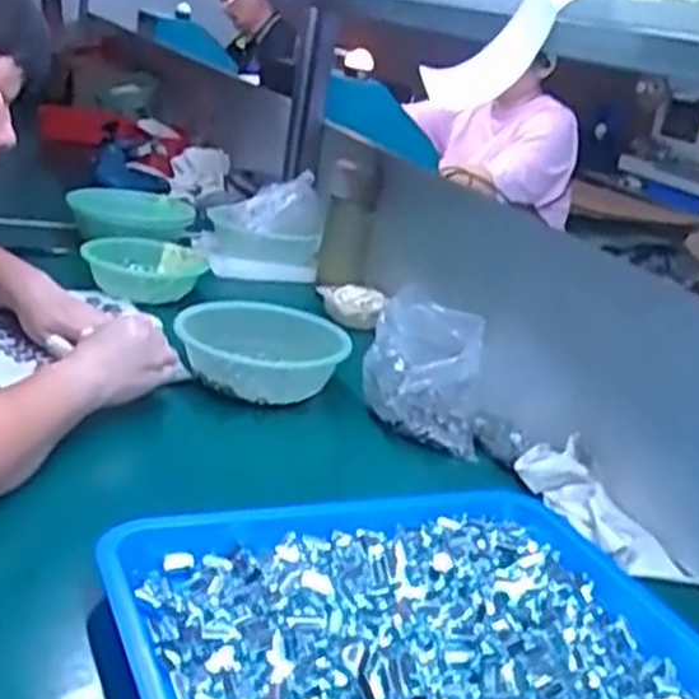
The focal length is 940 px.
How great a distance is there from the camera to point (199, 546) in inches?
27.20

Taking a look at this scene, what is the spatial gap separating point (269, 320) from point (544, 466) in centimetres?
35.3

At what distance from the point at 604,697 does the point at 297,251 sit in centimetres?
92.4

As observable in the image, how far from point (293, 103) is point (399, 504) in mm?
1091

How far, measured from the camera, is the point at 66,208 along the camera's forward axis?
144.9 centimetres

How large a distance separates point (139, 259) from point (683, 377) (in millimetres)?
747

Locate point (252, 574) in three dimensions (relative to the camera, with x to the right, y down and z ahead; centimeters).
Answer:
(-6.7, 15.6, 66.0)

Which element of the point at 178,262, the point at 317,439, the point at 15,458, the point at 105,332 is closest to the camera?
the point at 15,458

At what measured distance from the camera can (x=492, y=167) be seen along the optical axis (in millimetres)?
2213

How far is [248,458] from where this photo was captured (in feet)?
3.214

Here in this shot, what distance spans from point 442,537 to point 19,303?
565mm

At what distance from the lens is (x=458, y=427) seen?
975mm

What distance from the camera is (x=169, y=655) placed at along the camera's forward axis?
58.8 centimetres

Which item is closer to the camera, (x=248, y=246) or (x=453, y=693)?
(x=453, y=693)

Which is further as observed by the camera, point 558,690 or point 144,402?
point 144,402

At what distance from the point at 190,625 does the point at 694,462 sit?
477 millimetres

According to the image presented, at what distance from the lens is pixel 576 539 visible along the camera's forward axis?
2.602 feet

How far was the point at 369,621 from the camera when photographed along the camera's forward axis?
0.632 m

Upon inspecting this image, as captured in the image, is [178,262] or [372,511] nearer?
[372,511]

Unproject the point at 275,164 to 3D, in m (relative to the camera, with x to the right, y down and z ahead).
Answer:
(-0.145, -0.364, 1.840)

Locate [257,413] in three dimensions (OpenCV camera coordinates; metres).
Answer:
(-0.096, 0.066, 0.987)

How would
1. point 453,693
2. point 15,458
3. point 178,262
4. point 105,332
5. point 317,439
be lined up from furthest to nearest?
point 178,262
point 317,439
point 105,332
point 15,458
point 453,693

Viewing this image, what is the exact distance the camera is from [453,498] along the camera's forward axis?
79.3 cm
